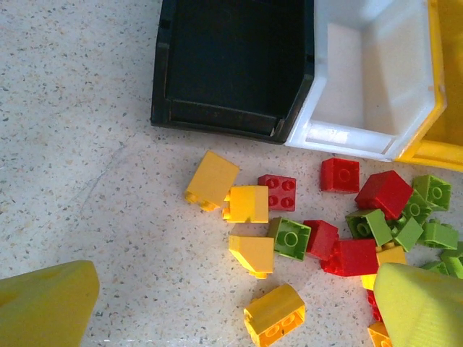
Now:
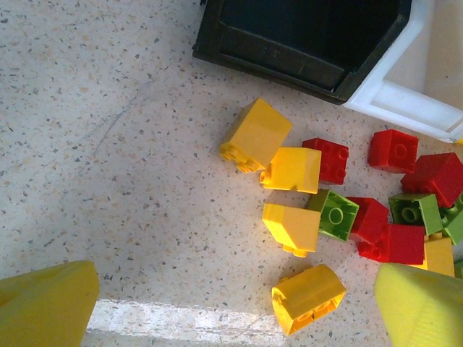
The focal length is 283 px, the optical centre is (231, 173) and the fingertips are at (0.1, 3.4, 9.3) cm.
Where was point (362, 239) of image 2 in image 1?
[317, 257]
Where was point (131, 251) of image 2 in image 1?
[117, 289]
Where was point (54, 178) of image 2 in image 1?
[49, 236]
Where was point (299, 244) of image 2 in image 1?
[257, 268]
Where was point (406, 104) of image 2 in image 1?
[338, 136]
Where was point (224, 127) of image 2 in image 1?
[187, 175]
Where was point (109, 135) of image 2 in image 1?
[92, 195]
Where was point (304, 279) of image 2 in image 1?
[269, 298]
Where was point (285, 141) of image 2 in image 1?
[238, 181]
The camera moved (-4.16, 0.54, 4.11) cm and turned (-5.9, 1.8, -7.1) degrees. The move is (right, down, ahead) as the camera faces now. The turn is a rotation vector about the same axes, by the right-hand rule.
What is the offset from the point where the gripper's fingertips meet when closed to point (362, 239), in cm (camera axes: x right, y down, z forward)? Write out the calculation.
Match in image 1: (317, 257)
Lens distortion: small
Corrected for the turn = (317, 257) rotated by (5.9, -1.8, 7.1) degrees = (296, 235)
Parallax in x = 296 - 362 = -66 px
Pixels from centre = 296 - 231 = 65 px
Depth = (focal length * move right - pixels from centre * move ahead) / parallax = (283 * (-4.16) - 65 * 4.11) / (-66) = (-1177.28 - 267.15) / (-66) = -1444.43 / (-66) = 21.9 cm
Right of the camera = (x - centre x) * depth / focal length = (362 - 231) * 21.9 / 283 = 10.1 cm
Down from the camera = (y - centre y) * depth / focal length = (239 - 173) * 21.9 / 283 = 5.1 cm
Offset = (right, down, depth) - fingertips = (10.1, 5.1, 21.9) - (0.1, 3.4, 9.3) = (10.0, 1.7, 12.6) cm
Would closing now pinch that exact spot? no
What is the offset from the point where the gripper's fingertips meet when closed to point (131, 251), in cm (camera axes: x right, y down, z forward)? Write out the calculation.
Match in image 1: (117, 289)
Lens distortion: small
Corrected for the turn = (117, 289) rotated by (5.9, -1.8, 7.1) degrees = (99, 243)
Parallax in x = 99 - 131 = -32 px
Pixels from centre = 99 - 231 = -132 px
Depth = (focal length * move right - pixels from centre * move ahead) / parallax = (283 * (-4.16) - (-132) * 4.11) / (-32) = (-1177.28 - (-542.52)) / (-32) = -634.76 / (-32) = 19.8 cm
Right of the camera = (x - centre x) * depth / focal length = (131 - 231) * 19.8 / 283 = -7.0 cm
Down from the camera = (y - centre y) * depth / focal length = (251 - 173) * 19.8 / 283 = 5.5 cm
Offset = (right, down, depth) - fingertips = (-7.0, 5.5, 19.8) - (0.1, 3.4, 9.3) = (-7.1, 2.1, 10.5) cm
Would closing now pinch that exact spot? no
